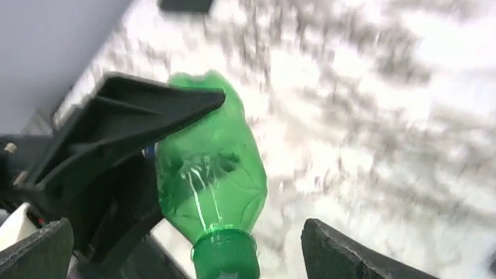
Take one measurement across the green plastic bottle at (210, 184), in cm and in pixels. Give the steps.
Real span ≈ 6.0 cm
Endpoints: (159, 188), (266, 180)
Span in the image = √((266 - 159)² + (188 - 180)²) = 107 px
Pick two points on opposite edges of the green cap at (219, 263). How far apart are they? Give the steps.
Real span ≈ 2.9 cm
Endpoints: (196, 267), (257, 258)
Span in the image = √((257 - 196)² + (267 - 258)²) = 62 px
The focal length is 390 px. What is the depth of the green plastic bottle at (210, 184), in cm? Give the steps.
Depth = focal length · real span / span in the image = 390 · 6.0 / 107 = 21.9 cm
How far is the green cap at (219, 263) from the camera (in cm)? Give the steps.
Depth = focal length · real span / span in the image = 390 · 2.9 / 62 = 18.2 cm
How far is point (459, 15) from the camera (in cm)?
45.2
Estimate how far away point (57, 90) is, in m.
0.819
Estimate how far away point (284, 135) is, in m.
0.525
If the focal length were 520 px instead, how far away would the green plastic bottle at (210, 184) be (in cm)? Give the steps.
Depth = focal length · real span / span in the image = 520 · 6.0 / 107 = 29.2 cm
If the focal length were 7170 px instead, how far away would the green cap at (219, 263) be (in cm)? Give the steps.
Depth = focal length · real span / span in the image = 7170 · 2.9 / 62 = 335.4 cm
